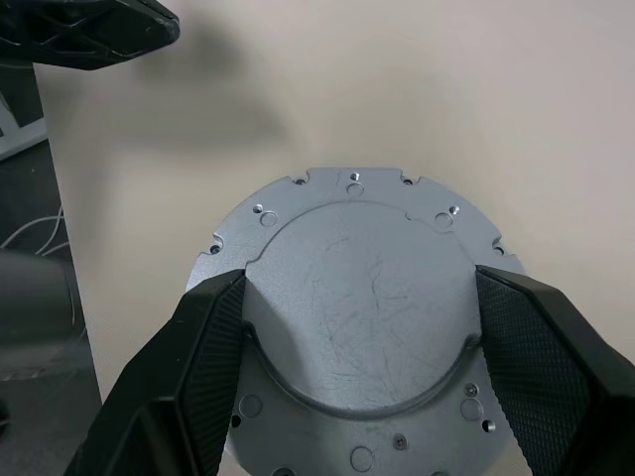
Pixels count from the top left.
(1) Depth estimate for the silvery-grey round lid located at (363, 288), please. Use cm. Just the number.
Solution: 9.4
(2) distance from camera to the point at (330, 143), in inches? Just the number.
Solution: 6.0
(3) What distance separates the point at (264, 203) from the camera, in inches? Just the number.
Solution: 4.2
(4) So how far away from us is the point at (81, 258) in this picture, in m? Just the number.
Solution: 0.140
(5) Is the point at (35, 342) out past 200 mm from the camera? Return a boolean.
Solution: True
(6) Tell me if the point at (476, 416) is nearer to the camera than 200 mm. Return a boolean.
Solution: True
